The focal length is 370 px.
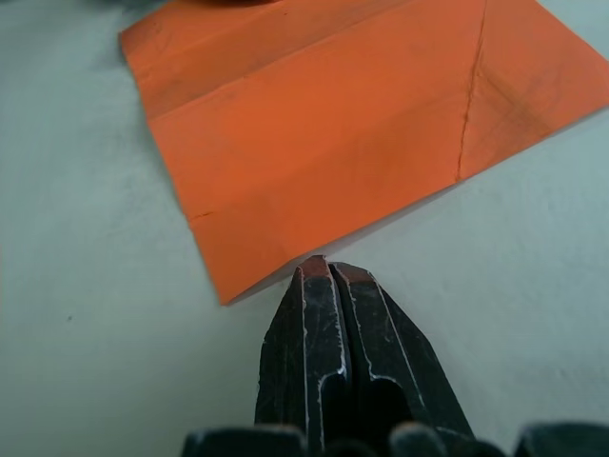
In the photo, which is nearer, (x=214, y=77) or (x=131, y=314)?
(x=131, y=314)

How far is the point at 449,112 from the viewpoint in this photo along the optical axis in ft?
0.383

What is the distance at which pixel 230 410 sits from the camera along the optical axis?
0.094 metres

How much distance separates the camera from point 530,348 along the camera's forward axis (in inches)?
3.48

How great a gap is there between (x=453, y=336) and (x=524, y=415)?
22 millimetres

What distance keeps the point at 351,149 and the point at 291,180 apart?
2.1cm

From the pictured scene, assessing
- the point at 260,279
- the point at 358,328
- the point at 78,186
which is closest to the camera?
the point at 358,328

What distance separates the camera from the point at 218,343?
0.102 meters

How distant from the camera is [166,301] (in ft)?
0.362

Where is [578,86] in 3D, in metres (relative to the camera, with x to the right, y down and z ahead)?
(0.086, -0.045, 0.114)

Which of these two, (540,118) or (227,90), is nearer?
(540,118)

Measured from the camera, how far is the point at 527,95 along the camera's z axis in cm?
11.5

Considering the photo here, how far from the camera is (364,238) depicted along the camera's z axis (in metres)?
0.107

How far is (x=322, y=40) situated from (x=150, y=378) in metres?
0.129

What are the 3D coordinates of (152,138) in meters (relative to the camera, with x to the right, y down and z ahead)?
(-0.056, -0.034, 0.137)

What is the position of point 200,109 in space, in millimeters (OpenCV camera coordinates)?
(-38, -44, 136)

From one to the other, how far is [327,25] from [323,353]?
0.128m

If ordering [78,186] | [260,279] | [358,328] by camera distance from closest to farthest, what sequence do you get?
[358,328], [260,279], [78,186]

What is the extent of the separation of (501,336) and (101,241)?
12.4 cm

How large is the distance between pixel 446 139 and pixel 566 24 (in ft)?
0.208

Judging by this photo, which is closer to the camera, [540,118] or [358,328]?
[358,328]

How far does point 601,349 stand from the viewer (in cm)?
8.6

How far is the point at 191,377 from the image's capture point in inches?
3.92
